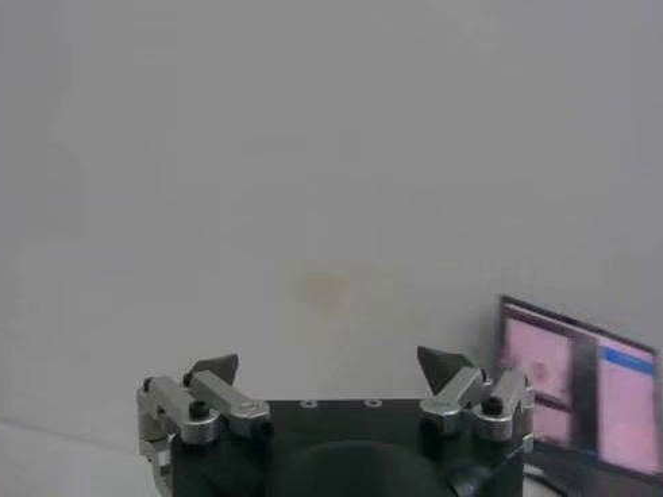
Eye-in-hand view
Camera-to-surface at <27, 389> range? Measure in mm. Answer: 611 millimeters
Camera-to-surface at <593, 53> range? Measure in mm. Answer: 871 millimeters
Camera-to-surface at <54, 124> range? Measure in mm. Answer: 661 millimeters
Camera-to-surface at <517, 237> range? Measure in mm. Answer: 832 millimeters
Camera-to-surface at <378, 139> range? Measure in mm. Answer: 762 millimeters
